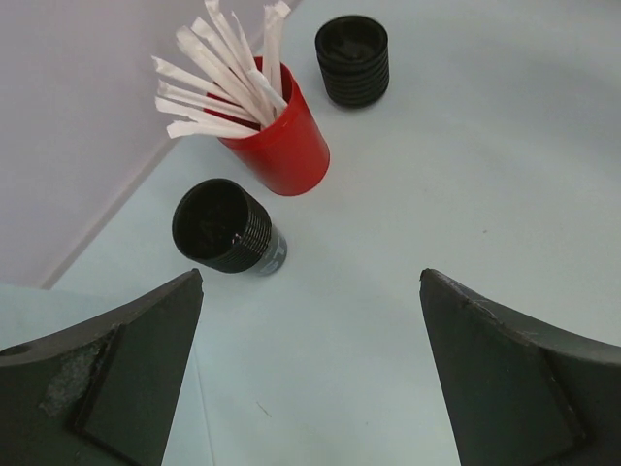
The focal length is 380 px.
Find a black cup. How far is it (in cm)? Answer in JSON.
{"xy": [350, 43], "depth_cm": 48.6}
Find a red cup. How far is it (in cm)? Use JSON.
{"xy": [287, 154], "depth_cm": 43.1}
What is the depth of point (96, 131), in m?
0.532
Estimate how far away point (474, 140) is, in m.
0.476
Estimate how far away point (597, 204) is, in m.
0.418
